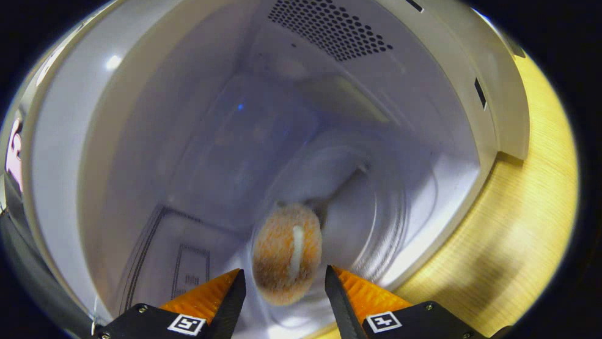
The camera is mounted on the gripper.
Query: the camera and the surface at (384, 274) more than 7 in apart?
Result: no
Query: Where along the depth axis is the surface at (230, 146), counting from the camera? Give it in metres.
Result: It's roughly 0.275 m from the lens.
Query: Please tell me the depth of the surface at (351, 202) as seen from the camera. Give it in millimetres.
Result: I'd estimate 183 mm.
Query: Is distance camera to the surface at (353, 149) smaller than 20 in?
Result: yes
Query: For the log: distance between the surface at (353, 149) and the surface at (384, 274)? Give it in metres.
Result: It's about 0.149 m.
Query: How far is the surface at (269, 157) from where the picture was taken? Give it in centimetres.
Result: That's 30.4 cm.
